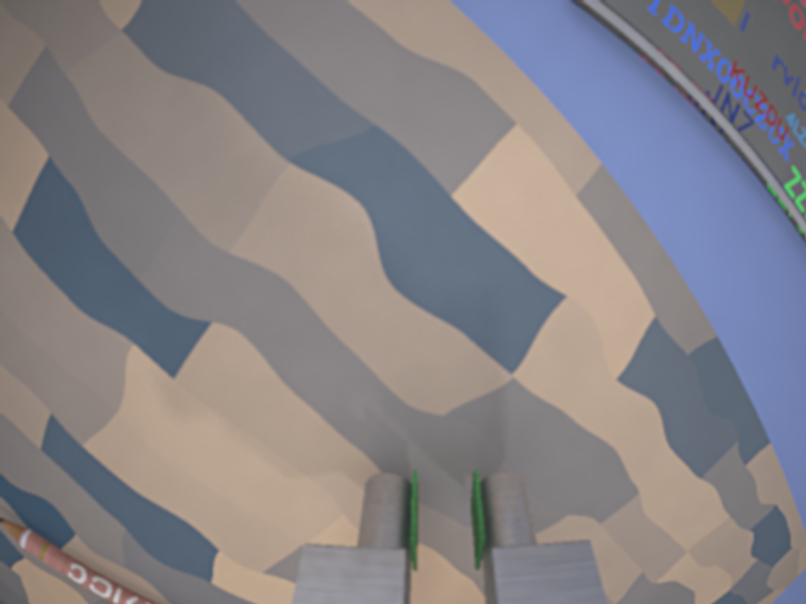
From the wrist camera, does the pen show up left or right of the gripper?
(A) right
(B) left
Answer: (B)
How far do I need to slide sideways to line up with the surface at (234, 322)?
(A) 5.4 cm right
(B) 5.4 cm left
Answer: (B)
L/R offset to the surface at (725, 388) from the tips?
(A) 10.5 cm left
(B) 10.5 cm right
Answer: (B)
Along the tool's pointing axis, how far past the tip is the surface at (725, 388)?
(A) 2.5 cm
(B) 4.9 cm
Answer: (A)
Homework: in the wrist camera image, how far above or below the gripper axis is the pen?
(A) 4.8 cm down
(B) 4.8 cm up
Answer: (A)
